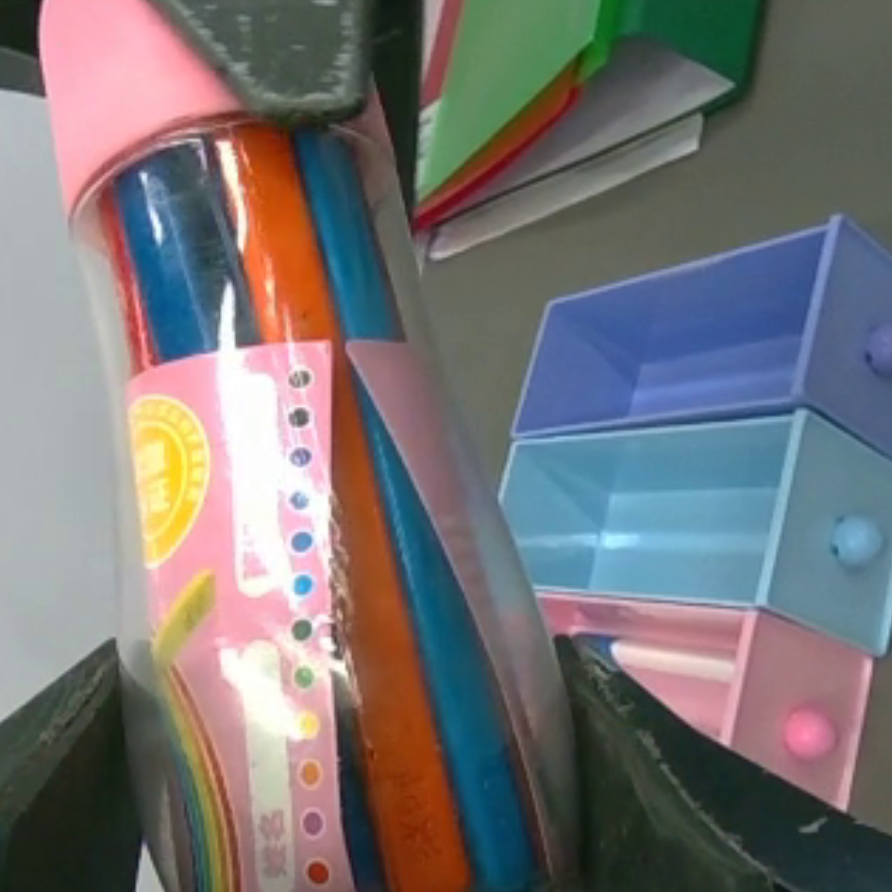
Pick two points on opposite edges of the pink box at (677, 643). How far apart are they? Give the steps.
True size ≈ 12.0 cm
Edge pixels: (579, 594), (858, 734)
Apparent size = √((858 − 579)² + (734 − 594)²) = 312 px
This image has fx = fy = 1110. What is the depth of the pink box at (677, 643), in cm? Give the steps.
Distance from the camera = focal length × true size / apparent size = 1110 × 12.0 / 312 = 42.7 cm
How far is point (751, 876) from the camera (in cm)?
7.3
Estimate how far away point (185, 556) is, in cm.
11.7
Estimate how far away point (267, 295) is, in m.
0.118
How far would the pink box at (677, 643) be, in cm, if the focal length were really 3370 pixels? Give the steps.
Distance from the camera = focal length × true size / apparent size = 3370 × 12.0 / 312 = 129.6 cm
